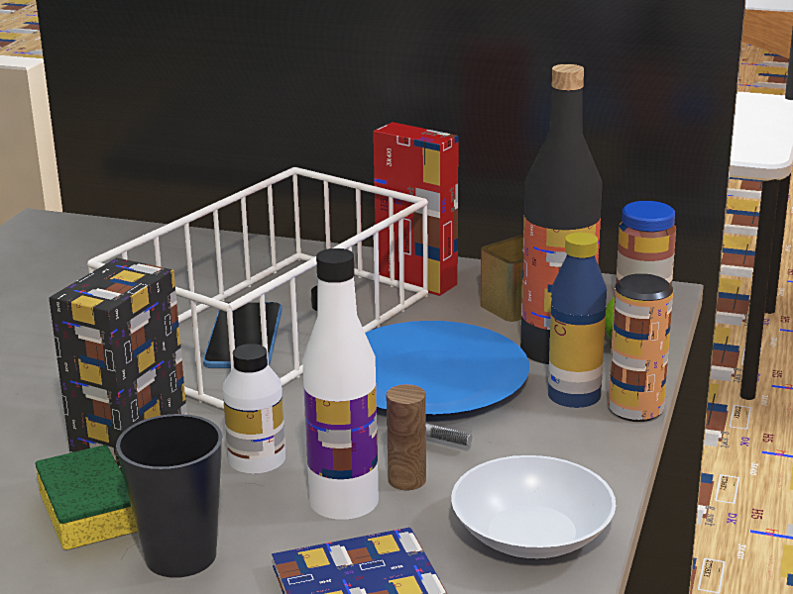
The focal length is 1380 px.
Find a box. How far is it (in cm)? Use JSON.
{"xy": [117, 351], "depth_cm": 118.4}
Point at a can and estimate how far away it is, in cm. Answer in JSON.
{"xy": [639, 346], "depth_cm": 126.9}
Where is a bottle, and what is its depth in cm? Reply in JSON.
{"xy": [340, 397], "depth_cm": 111.8}
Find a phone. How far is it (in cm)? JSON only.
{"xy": [242, 332], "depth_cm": 147.2}
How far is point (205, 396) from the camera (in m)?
1.346
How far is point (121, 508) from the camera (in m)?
1.139
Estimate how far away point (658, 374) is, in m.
1.286
